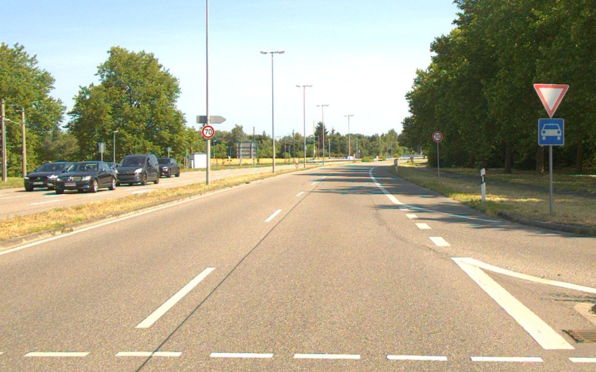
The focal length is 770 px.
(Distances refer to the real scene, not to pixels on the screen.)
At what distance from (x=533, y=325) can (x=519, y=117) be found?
43.0 m

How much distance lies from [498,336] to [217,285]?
154 inches

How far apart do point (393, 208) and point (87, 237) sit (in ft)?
33.5

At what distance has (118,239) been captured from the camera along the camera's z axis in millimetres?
14738

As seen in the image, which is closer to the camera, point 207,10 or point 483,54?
point 207,10

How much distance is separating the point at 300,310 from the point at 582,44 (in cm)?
3055

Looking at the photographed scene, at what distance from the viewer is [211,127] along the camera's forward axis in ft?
121

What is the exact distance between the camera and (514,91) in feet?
153

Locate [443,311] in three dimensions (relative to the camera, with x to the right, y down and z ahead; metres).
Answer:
(1.45, 1.20, 7.63)

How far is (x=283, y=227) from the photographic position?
16813 millimetres

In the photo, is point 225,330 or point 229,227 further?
point 229,227

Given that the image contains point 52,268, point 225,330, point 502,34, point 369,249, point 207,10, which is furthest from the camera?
point 502,34

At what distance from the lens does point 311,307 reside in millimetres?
7809

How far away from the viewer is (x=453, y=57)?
6159cm

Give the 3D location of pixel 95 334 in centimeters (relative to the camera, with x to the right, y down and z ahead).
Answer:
(-176, 123, 696)

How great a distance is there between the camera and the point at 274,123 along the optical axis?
67.2m

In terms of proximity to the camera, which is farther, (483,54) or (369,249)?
(483,54)

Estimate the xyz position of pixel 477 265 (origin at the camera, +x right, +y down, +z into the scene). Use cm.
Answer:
(253, 108, 1074)

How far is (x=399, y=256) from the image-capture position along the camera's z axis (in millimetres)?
11859

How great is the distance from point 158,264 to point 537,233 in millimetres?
7725

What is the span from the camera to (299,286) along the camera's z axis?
9196 mm

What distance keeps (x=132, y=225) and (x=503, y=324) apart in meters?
11.9

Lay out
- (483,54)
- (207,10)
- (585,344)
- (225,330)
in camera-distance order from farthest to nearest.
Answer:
(483,54) > (207,10) > (225,330) > (585,344)
